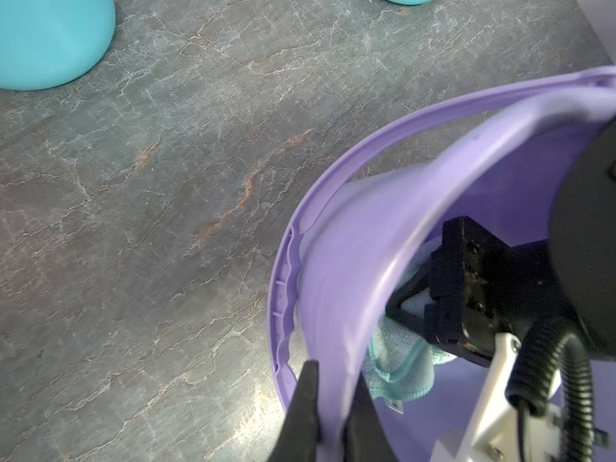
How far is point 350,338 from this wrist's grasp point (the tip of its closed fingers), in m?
0.031

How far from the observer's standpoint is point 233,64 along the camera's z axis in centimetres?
31.2

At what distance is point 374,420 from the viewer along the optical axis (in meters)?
0.068

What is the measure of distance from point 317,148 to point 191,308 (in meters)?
0.214

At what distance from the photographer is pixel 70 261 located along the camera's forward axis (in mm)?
267

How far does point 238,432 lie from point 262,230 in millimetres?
188

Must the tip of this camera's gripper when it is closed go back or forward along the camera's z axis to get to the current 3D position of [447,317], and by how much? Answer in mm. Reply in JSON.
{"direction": "forward", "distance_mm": 29}

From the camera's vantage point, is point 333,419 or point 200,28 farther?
point 200,28

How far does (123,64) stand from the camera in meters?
0.299

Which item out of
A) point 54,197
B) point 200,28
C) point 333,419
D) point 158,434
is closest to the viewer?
point 333,419

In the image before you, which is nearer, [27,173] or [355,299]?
[355,299]

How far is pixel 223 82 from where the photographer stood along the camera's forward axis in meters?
0.308

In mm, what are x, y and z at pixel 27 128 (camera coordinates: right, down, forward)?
(-283, -98, 280)

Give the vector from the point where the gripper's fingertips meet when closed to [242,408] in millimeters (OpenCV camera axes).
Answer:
(-70, 115, 167)

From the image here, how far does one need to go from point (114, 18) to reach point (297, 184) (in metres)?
0.254

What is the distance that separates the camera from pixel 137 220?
27.8cm

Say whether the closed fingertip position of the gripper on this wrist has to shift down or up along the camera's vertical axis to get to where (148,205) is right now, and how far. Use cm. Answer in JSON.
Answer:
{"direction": "up", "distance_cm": 7.4}

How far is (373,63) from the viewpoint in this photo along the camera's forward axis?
33.3 centimetres

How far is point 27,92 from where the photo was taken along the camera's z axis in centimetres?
28.4

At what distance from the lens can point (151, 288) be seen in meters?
0.271

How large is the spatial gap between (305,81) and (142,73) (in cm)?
18.3

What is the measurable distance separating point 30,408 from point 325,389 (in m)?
0.323

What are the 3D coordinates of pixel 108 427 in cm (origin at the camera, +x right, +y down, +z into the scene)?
(-18.1, 16.8, 25.1)

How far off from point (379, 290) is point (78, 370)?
0.313 m

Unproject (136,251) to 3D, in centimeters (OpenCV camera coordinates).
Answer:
(-17.2, 2.0, 27.4)

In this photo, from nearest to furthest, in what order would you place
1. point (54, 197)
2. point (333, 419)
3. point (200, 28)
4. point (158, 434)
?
1. point (333, 419)
2. point (158, 434)
3. point (54, 197)
4. point (200, 28)

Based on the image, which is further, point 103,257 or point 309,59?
point 309,59
